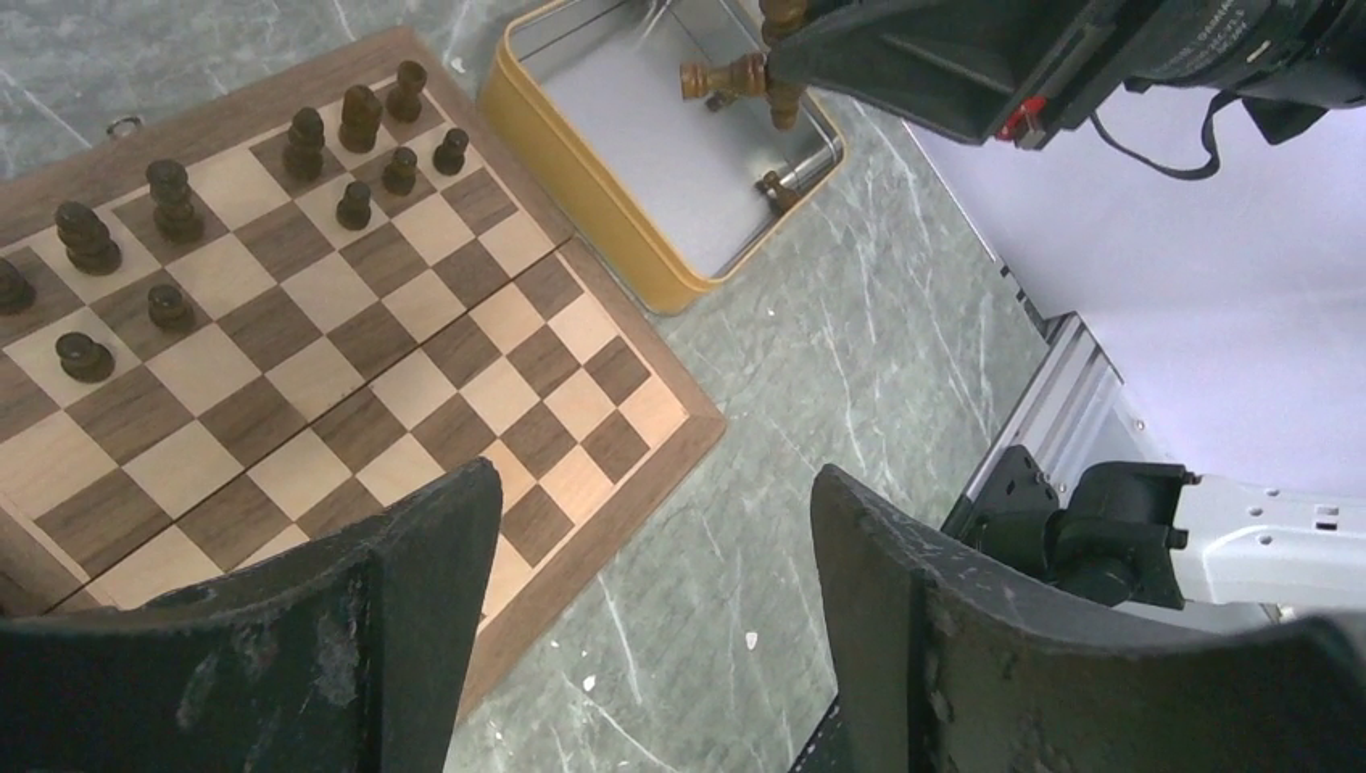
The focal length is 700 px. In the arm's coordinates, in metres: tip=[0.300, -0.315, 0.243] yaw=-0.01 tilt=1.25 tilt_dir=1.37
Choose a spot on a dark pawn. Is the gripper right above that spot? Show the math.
Dark pawn: at (82, 232)
Spot straight below the gripper: (444, 544)
Error right in the image ≈ -0.149 m
Error up in the image ≈ 0.102 m
Image right, in the arm's axes = (cos(yaw), sin(yaw)) = (cos(-0.01), sin(-0.01)) = (1.000, -0.010)
Image up, in the arm's axes = (-sin(yaw), cos(yaw)) = (0.010, 1.000)
Move = error right × image right + error up × image up = -0.149 × (1.000, -0.010) + 0.102 × (0.010, 1.000) = (-0.148, 0.103) m
Target = tip + move = (0.300, -0.315) + (-0.148, 0.103) = (0.152, -0.212) m
Length of the move = √((-0.148)² + 0.103²) = 0.180 m
Lined up (within 0.02 m)? 0.180 ≥ 0.02, so no
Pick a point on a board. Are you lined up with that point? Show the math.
Board: at (424, 342)
Spot straight below the gripper: (444, 544)
Error right in the image ≈ -0.021 m
Error up in the image ≈ 0.096 m
Image right, in the arm's axes = (cos(yaw), sin(yaw)) = (cos(-0.01), sin(-0.01)) = (1.000, -0.010)
Image up, in the arm's axes = (-sin(yaw), cos(yaw)) = (0.010, 1.000)
Move = error right × image right + error up × image up = -0.021 × (1.000, -0.010) + 0.096 × (0.010, 1.000) = (-0.020, 0.096) m
Target = tip + move = (0.300, -0.315) + (-0.020, 0.096) = (0.280, -0.219) m
Length of the move = √((-0.020)² + 0.096²) = 0.098 m
Lined up (within 0.02 m)? 0.098 ≥ 0.02, so no
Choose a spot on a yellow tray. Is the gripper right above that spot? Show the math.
Yellow tray: at (646, 161)
Spot straight below the gripper: (444, 544)
Error right in the image ≈ 0.105 m
Error up in the image ≈ 0.256 m
Image right, in the arm's axes = (cos(yaw), sin(yaw)) = (cos(-0.01), sin(-0.01)) = (1.000, -0.010)
Image up, in the arm's axes = (-sin(yaw), cos(yaw)) = (0.010, 1.000)
Move = error right × image right + error up × image up = 0.105 × (1.000, -0.010) + 0.256 × (0.010, 1.000) = (0.108, 0.255) m
Target = tip + move = (0.300, -0.315) + (0.108, 0.255) = (0.408, -0.060) m
Length of the move = √(0.108² + 0.255²) = 0.277 m
Lined up (within 0.02 m)? 0.277 ≥ 0.02, so no
